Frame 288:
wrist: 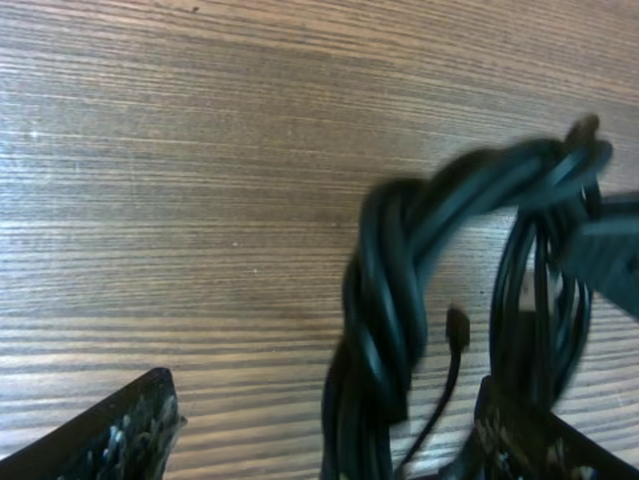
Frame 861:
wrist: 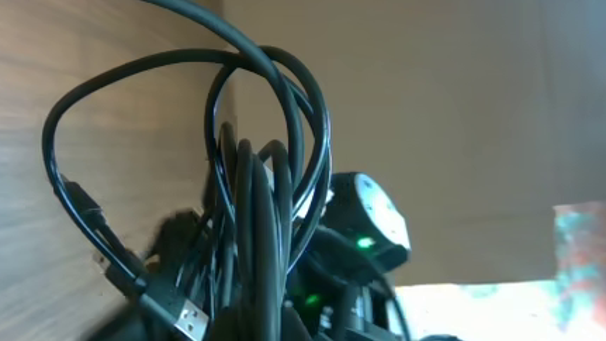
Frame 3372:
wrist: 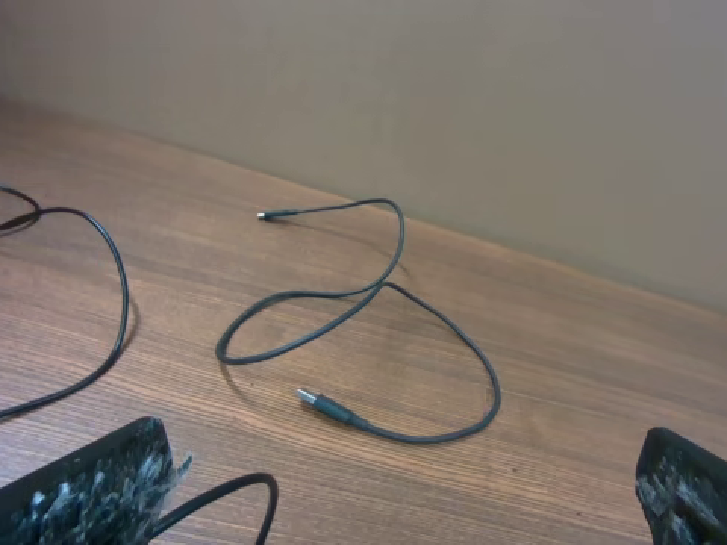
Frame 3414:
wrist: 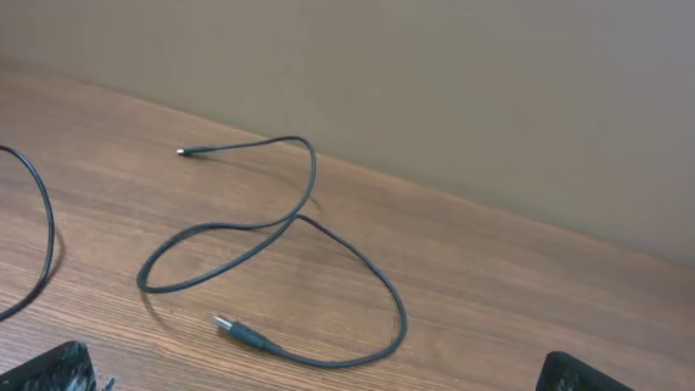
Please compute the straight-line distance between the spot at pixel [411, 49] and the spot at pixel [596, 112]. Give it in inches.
Just about 9.9 inches.
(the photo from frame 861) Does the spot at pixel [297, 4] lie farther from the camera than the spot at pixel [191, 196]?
yep
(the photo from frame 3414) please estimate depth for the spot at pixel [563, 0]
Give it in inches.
Estimated at 21.6 inches.
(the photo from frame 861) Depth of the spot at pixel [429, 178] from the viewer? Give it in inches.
About 39.8 inches from the camera.
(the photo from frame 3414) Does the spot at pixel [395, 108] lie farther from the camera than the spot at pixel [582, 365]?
yep
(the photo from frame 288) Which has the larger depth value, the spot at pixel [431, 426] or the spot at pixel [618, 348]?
The spot at pixel [618, 348].
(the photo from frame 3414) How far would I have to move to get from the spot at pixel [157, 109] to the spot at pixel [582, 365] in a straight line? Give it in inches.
Close to 23.5 inches.
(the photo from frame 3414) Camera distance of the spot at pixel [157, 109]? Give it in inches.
Around 23.2 inches.
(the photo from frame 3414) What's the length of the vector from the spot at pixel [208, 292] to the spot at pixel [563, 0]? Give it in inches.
They're about 19.8 inches apart.
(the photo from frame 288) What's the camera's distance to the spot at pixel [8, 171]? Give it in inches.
6.6 inches.
